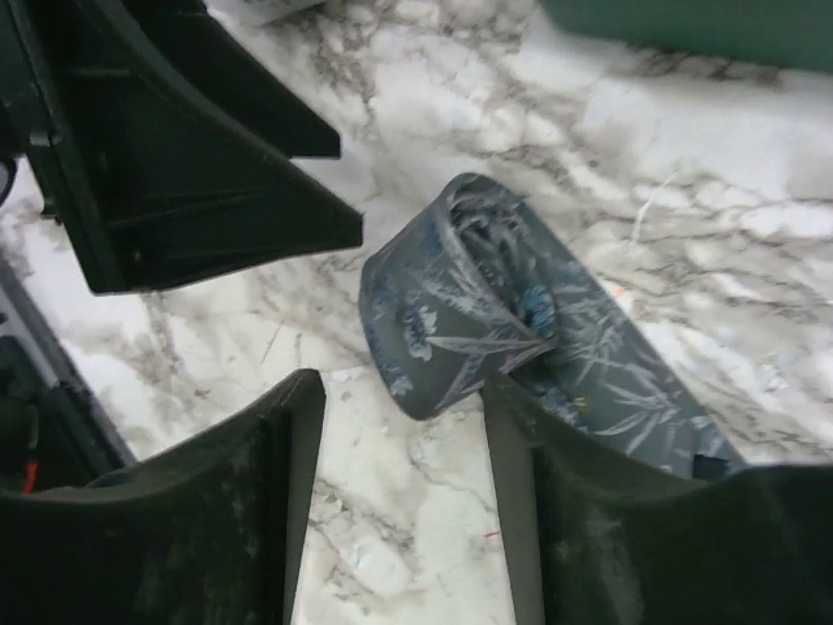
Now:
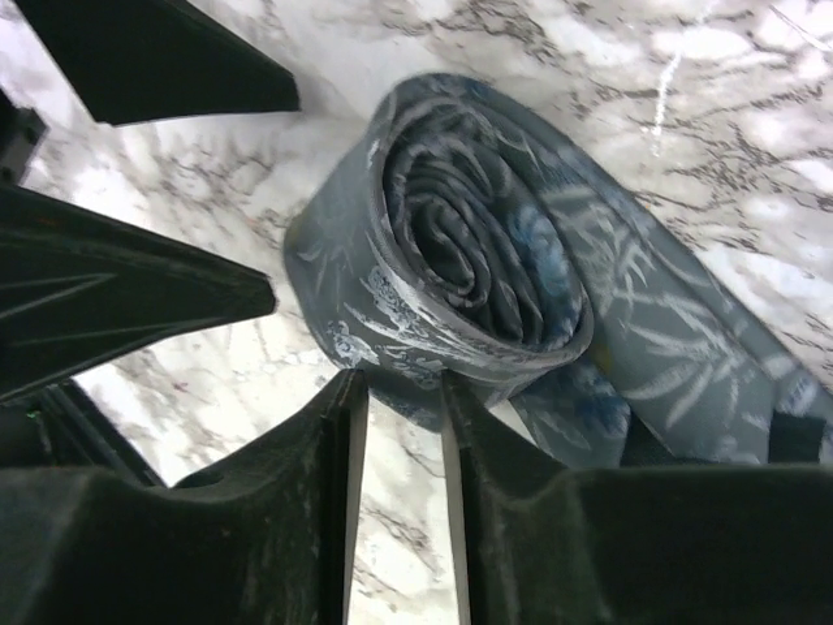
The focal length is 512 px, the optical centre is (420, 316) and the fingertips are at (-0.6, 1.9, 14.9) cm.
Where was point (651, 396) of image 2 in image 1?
[616, 433]
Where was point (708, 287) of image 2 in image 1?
[656, 363]
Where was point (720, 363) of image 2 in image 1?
[663, 411]
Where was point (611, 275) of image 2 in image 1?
[593, 346]
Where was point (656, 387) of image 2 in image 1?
[619, 427]
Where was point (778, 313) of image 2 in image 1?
[702, 369]
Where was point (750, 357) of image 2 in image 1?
[682, 409]
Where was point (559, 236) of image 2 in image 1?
[555, 310]
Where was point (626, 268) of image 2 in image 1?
[604, 343]
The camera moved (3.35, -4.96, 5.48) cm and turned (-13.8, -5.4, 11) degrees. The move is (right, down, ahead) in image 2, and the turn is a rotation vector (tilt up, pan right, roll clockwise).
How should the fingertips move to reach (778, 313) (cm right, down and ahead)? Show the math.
Match in image 1: (702, 369)
Lens distortion: small
Corrected for the turn = (702, 369) rotated by (13.8, 5.4, -11) degrees = (767, 181)
Parallax in y = 181 - 313 = -132 px
Pixels from centre = 181 - 316 = -135 px
Depth = (focal length × move down - pixels from centre × move ahead) / parallax = (512 × (-4.96) - (-135) × 5.48) / (-132) = (-2539.52 - (-739.8)) / (-132) = -1799.72 / (-132) = 13.6 cm
Right of the camera ≈ 9.7 cm
Down from the camera ≈ -0.1 cm
Offset = (right, down, depth) - fingertips = (9.7, -0.1, 13.6) - (-0.6, 1.9, 14.9) = (10.3, -2.0, -1.3) cm
Would the fingertips close on that exact spot? no
